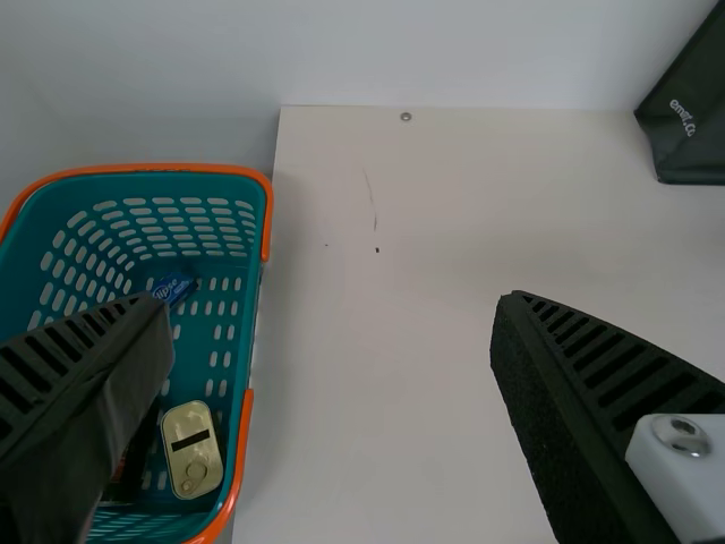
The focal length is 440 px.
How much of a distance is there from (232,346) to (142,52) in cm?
37.7

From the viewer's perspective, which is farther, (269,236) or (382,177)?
(382,177)

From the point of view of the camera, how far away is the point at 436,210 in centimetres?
52.3

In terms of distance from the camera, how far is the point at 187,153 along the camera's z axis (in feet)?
2.201

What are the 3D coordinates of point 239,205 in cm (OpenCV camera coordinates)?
(-14.7, -7.1, 52.8)

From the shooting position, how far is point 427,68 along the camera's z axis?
0.546 metres

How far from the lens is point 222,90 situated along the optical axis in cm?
56.9

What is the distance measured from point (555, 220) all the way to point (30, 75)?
66.5 cm

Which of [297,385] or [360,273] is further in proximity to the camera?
[360,273]

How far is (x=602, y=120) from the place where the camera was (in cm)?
59.5

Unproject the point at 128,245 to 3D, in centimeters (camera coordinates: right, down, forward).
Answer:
(-31.1, -2.6, 58.4)

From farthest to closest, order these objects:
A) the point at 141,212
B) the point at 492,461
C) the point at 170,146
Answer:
1. the point at 170,146
2. the point at 141,212
3. the point at 492,461

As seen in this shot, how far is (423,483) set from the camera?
1.287 feet

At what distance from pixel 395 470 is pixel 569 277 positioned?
278 millimetres

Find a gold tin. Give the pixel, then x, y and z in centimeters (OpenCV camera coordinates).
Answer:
(194, 450), at (-18.7, 20.6, 48.7)

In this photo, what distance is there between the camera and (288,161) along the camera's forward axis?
1.815 feet

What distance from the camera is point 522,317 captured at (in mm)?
101

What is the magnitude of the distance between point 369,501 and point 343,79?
18.74 inches
